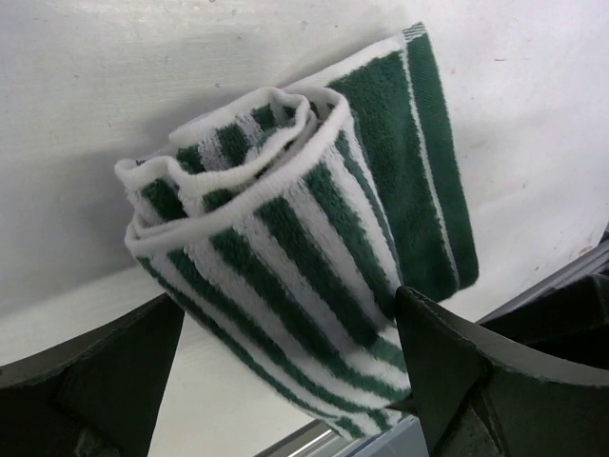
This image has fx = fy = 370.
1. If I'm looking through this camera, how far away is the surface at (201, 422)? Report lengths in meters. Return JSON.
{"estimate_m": 0.231}
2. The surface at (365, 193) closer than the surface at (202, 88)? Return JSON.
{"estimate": true}
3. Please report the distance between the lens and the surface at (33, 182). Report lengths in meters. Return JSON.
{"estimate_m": 0.130}
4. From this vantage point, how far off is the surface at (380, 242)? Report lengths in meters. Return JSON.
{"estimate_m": 0.134}
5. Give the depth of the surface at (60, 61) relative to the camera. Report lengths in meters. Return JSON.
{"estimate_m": 0.120}
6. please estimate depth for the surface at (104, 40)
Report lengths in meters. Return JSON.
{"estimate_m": 0.124}
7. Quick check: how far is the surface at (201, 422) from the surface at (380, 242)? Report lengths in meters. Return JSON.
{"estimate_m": 0.178}
